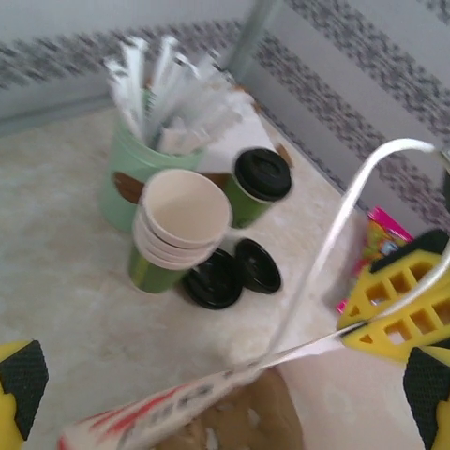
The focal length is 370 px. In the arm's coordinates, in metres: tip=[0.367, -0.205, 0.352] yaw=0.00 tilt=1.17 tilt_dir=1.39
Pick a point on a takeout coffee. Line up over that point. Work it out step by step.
Takeout coffee: pixel (257, 183)
Going straight down, the gripper lands: below the picture
Gap right in the picture ~ 0.132 m
Gap up in the picture ~ 0.311 m
Picture right, in the arm's axes = (cos(yaw), sin(yaw)) = (cos(0.00), sin(0.00)) = (1.000, 0.000)
Picture up, in the arm's axes = (-sin(yaw), cos(yaw)) = (0.000, 1.000)
Move = gap right * picture right + gap up * picture up = 0.132 * (1.000, 0.000) + 0.311 * (0.000, 1.000) = (0.132, 0.311) m
New position = tip + move = (0.367, -0.205) + (0.132, 0.311) = (0.499, 0.106) m
Length of the move = sqrt(0.132**2 + 0.311**2) = 0.338 m
Already lined up (within 0.02 m)? 0.338 >= 0.02, so no
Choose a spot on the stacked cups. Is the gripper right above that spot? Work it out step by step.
Stacked cups: pixel (177, 225)
Going straight down, the gripper lands: below the picture
Gap right in the picture ~ 0.044 m
Gap up in the picture ~ 0.242 m
Picture right, in the arm's axes = (cos(yaw), sin(yaw)) = (cos(0.00), sin(0.00)) = (1.000, 0.000)
Picture up, in the arm's axes = (-sin(yaw), cos(yaw)) = (0.000, 1.000)
Move = gap right * picture right + gap up * picture up = 0.044 * (1.000, 0.000) + 0.242 * (0.000, 1.000) = (0.044, 0.242) m
New position = tip + move = (0.367, -0.205) + (0.044, 0.242) = (0.411, 0.037) m
Length of the move = sqrt(0.044**2 + 0.242**2) = 0.246 m
Lined up (within 0.02 m)? 0.246 >= 0.02, so no
